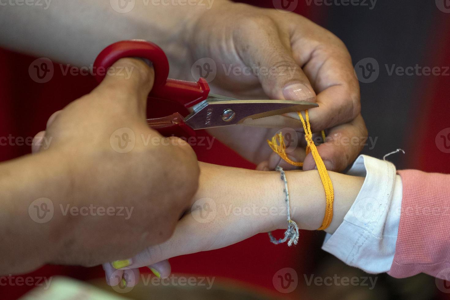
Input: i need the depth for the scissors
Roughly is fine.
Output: 0.43 metres or so.
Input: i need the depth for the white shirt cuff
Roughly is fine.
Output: 0.43 metres or so.
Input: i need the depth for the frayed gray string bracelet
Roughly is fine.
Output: 0.42 metres or so.
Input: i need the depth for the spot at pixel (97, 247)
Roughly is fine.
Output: 0.34 metres or so.
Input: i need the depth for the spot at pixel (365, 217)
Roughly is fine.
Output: 0.43 metres or so.
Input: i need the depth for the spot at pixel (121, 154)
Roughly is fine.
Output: 0.33 metres or so.
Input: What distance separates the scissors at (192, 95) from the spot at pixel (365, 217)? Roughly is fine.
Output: About 0.15 metres, straight-line.
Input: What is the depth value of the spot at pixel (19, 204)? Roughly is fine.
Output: 0.31 metres.
